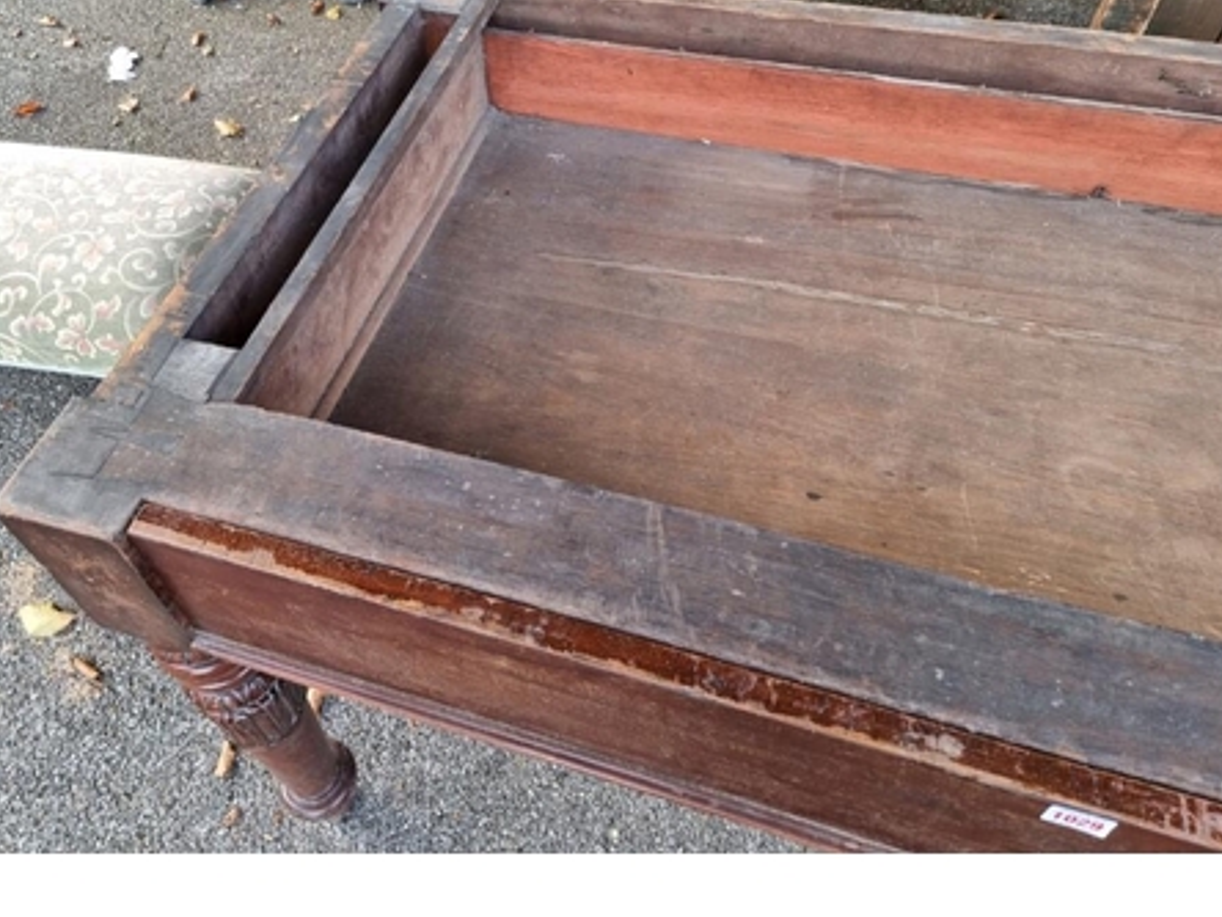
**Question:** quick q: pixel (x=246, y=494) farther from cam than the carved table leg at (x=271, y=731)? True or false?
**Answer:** false

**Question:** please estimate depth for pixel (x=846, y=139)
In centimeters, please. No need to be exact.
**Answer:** 185 centimeters

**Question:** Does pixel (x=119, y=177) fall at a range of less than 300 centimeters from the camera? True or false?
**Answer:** true

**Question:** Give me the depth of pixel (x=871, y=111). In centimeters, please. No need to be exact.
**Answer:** 182 centimeters

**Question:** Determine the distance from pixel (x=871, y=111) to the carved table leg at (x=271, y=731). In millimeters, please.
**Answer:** 1091 millimeters

